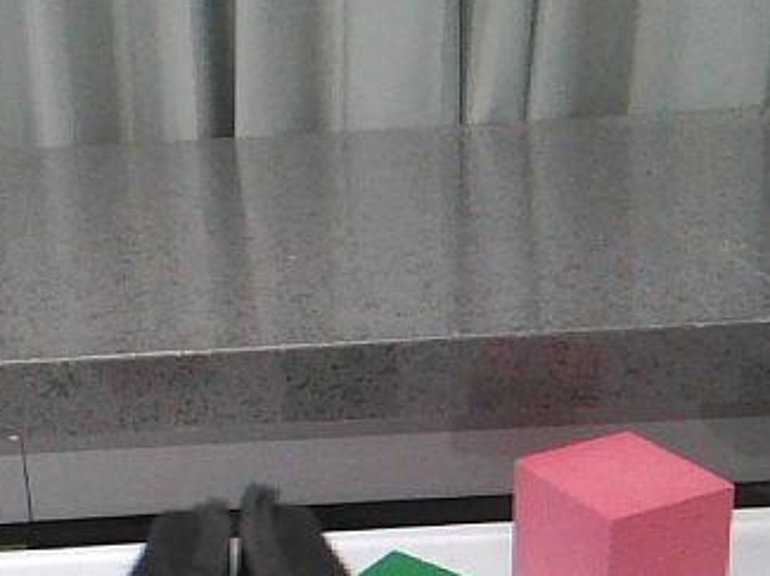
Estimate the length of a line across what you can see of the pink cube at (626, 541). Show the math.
Real span ≈ 8.2 cm
Endpoints: (515, 541), (728, 541)
Span in the image = 728 - 515 = 213 px
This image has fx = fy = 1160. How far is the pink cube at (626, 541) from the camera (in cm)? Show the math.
Depth = focal length · real span / span in the image = 1160 · 8.2 / 213 = 44.7 cm
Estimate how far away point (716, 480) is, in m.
0.459
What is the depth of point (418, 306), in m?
0.571
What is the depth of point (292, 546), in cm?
10.9
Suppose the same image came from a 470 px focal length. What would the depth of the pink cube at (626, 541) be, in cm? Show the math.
Depth = focal length · real span / span in the image = 470 · 8.2 / 213 = 18.1 cm
